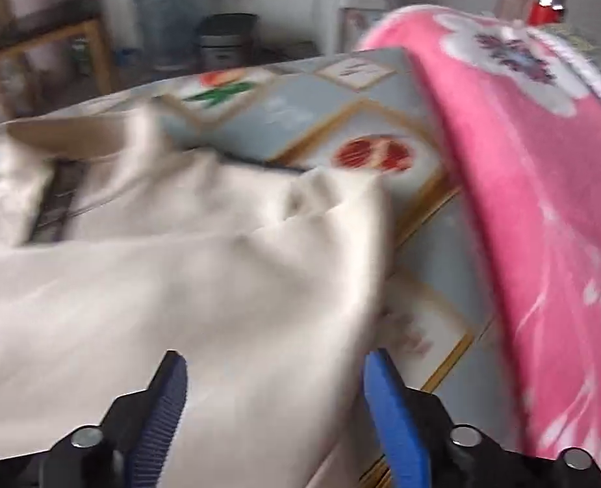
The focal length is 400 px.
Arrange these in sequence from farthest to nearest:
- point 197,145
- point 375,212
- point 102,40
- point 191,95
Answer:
point 102,40 > point 191,95 > point 197,145 > point 375,212

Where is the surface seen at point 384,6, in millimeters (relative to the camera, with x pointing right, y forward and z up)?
(342, 1353, 935)

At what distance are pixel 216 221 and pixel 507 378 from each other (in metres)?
0.203

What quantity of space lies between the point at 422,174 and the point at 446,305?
10.7 cm

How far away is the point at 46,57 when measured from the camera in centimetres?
128.0

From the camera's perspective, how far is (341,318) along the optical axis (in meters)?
0.196

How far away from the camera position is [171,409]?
0.094 m

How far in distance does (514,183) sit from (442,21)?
0.327 m

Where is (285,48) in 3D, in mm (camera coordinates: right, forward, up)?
(-55, 1617, 863)

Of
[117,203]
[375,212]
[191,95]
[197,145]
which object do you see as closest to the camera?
[375,212]

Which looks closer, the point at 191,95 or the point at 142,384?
the point at 142,384

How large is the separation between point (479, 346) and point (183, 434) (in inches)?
6.15

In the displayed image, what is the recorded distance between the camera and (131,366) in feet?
0.595

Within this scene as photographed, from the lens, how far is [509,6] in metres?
0.729

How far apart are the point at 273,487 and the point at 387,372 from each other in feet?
0.262

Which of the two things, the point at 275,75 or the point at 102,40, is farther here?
the point at 102,40

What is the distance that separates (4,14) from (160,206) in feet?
5.599

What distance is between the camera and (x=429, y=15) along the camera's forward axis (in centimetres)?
48.4

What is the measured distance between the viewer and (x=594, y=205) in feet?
0.858

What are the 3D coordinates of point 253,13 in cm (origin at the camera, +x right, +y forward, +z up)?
(-17.5, 140.4, 92.1)

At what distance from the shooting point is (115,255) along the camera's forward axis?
0.228 metres

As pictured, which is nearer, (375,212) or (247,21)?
(375,212)

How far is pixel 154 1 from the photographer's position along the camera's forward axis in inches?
49.91
